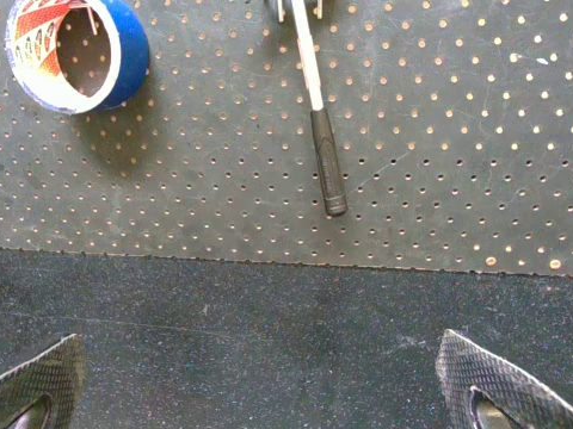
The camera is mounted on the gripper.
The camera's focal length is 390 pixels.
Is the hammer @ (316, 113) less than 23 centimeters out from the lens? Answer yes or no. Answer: no
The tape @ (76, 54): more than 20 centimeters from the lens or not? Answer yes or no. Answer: yes
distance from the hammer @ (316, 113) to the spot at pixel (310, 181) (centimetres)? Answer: Estimated: 6.0 centimeters.
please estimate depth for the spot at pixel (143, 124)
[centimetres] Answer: That's 34.3 centimeters.
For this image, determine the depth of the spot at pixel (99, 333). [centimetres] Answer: 30.9 centimeters or so.
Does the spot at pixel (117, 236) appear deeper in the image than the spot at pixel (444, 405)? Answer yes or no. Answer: yes
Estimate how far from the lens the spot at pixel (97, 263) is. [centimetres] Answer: I'd estimate 39.1 centimeters.
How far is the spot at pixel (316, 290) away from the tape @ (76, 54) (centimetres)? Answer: Around 29.2 centimeters.
